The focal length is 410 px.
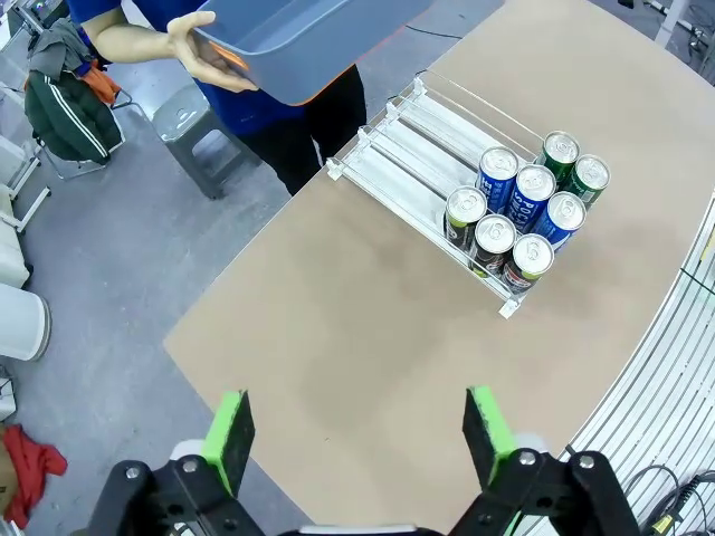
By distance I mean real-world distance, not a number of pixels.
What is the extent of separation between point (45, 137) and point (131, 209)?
642 millimetres

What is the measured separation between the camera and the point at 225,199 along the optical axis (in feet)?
5.829

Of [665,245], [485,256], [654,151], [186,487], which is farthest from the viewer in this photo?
[654,151]

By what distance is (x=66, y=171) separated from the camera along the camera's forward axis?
206.9cm

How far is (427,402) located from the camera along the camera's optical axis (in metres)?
0.551

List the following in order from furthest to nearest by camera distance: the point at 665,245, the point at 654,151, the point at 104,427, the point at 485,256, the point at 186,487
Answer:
the point at 104,427, the point at 654,151, the point at 665,245, the point at 485,256, the point at 186,487

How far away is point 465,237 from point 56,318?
7.387ft

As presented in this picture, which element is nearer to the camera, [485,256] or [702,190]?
[485,256]

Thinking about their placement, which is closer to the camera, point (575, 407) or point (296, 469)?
point (575, 407)

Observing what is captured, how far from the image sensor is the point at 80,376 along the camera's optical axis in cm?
166.6

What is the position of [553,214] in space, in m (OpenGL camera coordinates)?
(0.236, 0.068, -0.445)

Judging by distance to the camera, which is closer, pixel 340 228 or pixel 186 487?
pixel 186 487

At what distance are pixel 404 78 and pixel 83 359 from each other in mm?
2157

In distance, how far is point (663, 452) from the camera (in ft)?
1.821

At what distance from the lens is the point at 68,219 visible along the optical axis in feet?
6.454

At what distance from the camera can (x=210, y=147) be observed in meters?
1.834

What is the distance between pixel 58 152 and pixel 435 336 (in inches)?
85.13

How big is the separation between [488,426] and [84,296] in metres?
2.248

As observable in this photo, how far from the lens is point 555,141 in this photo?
1.553ft

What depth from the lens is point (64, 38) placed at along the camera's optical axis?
1.302 meters

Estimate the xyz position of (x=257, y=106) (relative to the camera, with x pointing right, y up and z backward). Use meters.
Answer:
(-0.198, 0.322, -0.725)

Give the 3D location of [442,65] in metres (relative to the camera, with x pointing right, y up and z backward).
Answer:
(0.164, 0.400, -0.700)

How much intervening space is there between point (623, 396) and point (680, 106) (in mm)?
601
